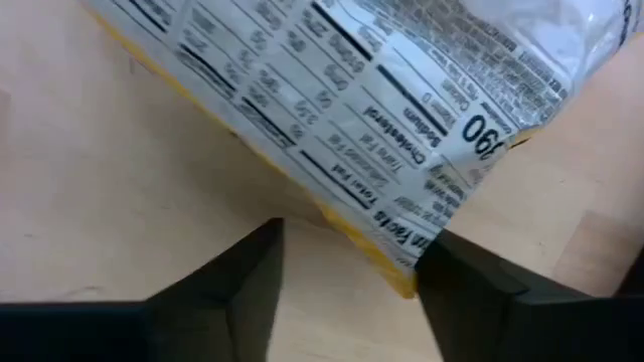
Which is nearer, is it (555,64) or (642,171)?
(555,64)

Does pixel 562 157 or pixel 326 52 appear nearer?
pixel 326 52

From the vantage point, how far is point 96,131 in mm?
107

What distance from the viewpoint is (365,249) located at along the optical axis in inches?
3.20

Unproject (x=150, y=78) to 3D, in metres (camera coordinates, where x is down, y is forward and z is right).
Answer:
(-0.032, 0.105, -0.055)

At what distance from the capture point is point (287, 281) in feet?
0.398

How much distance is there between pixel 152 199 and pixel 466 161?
0.325ft

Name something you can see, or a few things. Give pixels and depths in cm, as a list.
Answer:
- crinkly white-and-yellow foil snack packet (404, 111): 6.3 cm

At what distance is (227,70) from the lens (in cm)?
6.3

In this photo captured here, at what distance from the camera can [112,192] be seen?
11.1cm

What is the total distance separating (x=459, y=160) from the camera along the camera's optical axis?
6.7 cm

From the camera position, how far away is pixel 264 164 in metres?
0.113

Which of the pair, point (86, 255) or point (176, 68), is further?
point (86, 255)

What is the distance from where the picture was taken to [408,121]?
2.51 inches

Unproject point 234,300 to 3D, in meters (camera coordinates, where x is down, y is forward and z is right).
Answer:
(0.023, 0.061, -0.016)

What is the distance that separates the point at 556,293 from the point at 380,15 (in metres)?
0.062

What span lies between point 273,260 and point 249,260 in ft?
0.043
